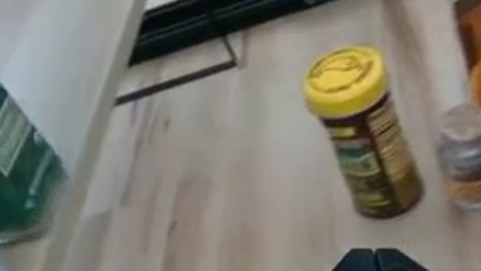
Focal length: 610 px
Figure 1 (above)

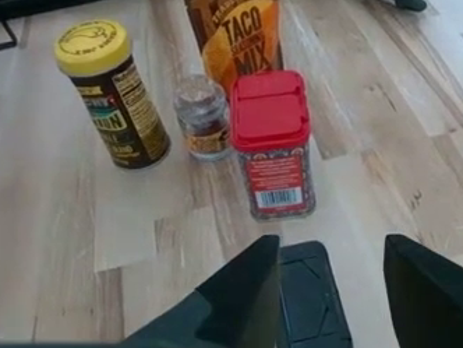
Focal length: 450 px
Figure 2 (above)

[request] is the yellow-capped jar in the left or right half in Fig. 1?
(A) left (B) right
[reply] B
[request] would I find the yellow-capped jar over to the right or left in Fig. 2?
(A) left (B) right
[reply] A
